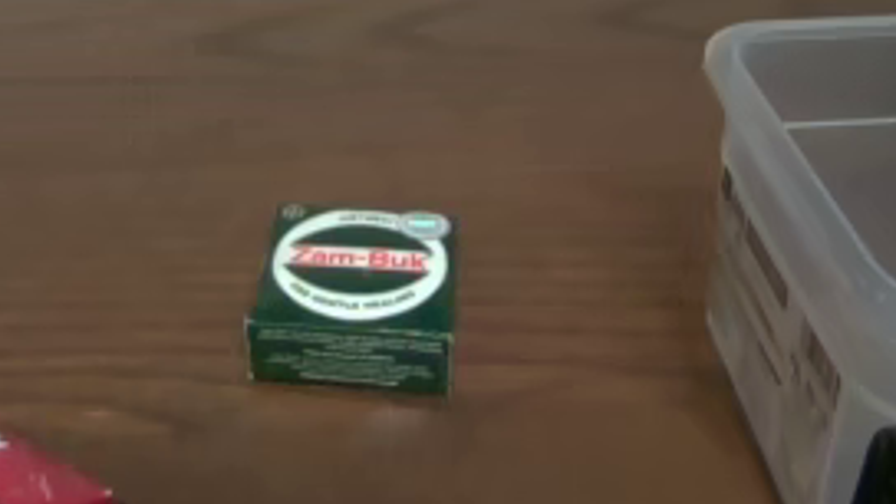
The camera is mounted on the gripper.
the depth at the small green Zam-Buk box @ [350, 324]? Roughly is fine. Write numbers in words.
thirty-two centimetres

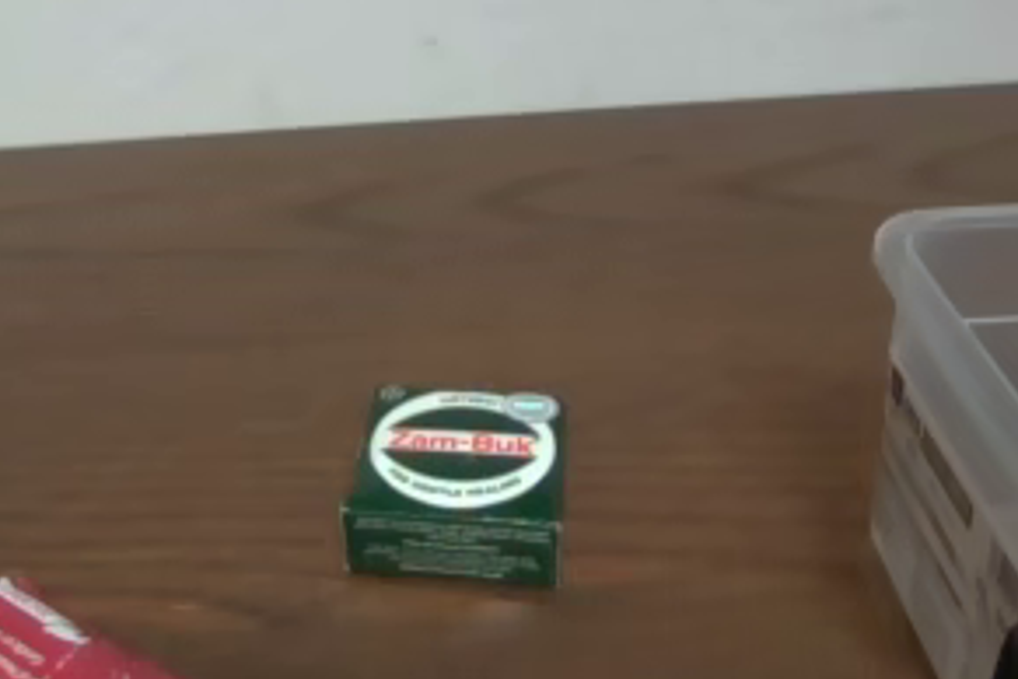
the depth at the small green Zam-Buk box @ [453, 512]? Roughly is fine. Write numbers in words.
thirty-two centimetres

